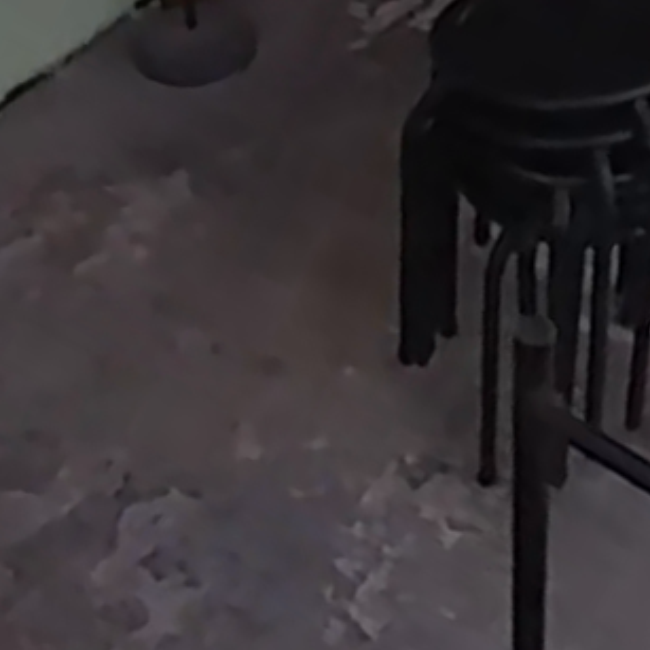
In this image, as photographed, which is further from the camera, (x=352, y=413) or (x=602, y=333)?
(x=352, y=413)

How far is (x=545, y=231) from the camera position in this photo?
59.79 inches

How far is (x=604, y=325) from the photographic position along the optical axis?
5.153ft

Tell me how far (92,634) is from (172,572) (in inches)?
5.19

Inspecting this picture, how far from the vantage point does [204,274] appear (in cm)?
219.1

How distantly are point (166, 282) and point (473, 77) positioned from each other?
776 mm

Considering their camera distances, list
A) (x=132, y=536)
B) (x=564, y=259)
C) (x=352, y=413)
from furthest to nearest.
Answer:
(x=352, y=413)
(x=132, y=536)
(x=564, y=259)

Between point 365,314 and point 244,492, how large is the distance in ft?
1.403

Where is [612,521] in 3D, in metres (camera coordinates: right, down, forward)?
(0.361, 0.244, 1.807)

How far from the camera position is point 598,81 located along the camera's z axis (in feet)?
5.069

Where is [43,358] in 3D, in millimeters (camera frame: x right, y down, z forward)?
(-431, 52, 2092)

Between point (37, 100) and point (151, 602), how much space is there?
1096 millimetres

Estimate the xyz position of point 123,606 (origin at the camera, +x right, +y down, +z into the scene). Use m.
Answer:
(-0.249, 0.345, 1.723)

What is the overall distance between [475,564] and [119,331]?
687 mm

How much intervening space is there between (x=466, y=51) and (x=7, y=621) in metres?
0.871

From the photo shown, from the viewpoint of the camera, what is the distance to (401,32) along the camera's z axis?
259.8 cm

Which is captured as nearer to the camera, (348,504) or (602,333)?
(602,333)

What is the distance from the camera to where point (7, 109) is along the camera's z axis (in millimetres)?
2441

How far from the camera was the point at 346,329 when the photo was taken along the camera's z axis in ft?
6.791

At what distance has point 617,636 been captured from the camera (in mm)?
1735

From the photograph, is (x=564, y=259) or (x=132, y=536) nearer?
(x=564, y=259)

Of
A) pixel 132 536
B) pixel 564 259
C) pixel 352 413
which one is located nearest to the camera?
pixel 564 259

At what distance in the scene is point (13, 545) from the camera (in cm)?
175.0
